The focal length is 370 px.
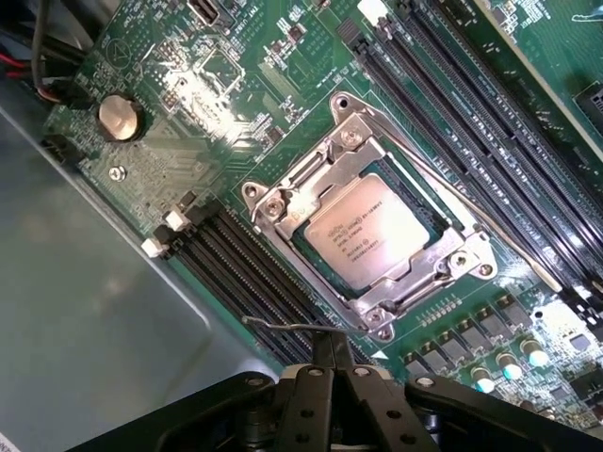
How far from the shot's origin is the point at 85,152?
18.5cm

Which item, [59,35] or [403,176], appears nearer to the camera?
[403,176]

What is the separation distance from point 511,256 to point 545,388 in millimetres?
72

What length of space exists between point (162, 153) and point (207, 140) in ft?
0.08

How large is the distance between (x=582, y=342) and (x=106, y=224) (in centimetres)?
23.0

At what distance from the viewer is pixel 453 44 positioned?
134 mm

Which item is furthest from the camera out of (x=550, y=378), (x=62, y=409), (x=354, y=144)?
(x=550, y=378)

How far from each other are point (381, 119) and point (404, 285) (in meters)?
0.07

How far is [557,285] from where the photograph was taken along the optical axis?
0.512 feet

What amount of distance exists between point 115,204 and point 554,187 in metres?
0.20

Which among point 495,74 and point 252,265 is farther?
point 252,265

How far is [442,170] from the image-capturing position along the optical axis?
0.494 ft

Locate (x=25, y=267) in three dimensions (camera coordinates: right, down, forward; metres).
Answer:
(-0.105, 0.014, 0.140)

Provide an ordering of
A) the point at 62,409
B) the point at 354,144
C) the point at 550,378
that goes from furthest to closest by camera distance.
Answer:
the point at 550,378
the point at 354,144
the point at 62,409

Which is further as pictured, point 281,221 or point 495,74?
point 281,221

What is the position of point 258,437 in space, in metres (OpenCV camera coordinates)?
(-0.011, 0.053, 0.094)

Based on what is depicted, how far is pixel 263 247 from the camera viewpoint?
0.593 ft

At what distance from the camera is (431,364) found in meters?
0.18

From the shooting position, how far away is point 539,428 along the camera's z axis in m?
0.08

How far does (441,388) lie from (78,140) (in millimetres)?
193

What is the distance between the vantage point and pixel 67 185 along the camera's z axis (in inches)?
7.13

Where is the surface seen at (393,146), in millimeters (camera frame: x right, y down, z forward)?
(38, -35, 152)

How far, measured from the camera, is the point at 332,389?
0.319 feet
